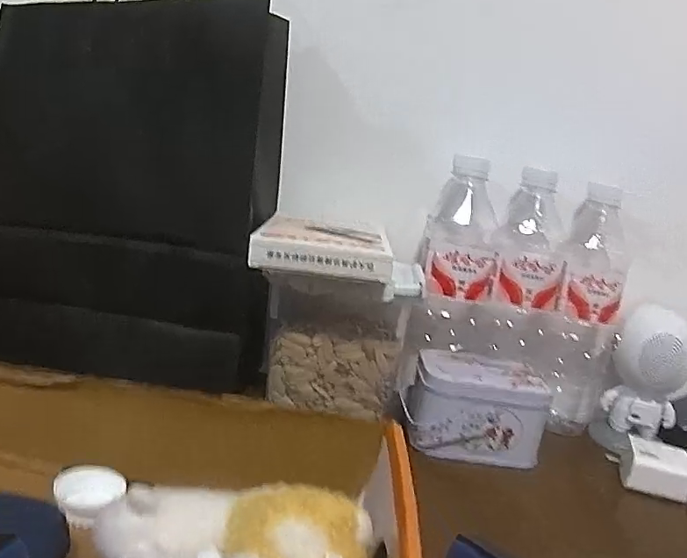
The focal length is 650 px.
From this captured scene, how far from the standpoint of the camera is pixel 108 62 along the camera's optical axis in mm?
483

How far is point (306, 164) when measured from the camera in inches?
23.42

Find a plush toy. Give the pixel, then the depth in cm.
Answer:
(276, 543), 21.7 cm

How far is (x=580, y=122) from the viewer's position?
56.9 cm

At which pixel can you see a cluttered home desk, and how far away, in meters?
(592, 539), 0.390 meters

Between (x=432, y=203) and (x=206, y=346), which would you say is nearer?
(x=206, y=346)

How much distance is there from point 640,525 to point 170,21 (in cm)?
51.2

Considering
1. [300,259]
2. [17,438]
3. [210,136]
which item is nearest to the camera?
[17,438]

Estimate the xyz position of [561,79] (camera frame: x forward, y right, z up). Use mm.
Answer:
(563, 204, 187)

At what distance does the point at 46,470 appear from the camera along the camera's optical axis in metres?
0.36

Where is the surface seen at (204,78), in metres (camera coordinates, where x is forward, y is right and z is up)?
(0.473, -0.099, 0.154)

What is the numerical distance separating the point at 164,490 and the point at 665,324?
1.488ft

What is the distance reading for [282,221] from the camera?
1.715ft

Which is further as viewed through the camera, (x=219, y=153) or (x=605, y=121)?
(x=605, y=121)

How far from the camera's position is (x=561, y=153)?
22.66 inches

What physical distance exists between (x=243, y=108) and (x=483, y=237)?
230mm

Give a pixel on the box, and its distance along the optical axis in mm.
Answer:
[153, 438], 354 mm

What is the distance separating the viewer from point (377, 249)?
1.474 feet

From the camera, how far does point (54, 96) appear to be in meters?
0.49

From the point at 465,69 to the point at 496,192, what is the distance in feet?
0.37

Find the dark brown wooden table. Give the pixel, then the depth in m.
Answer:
(548, 521), 0.407 m
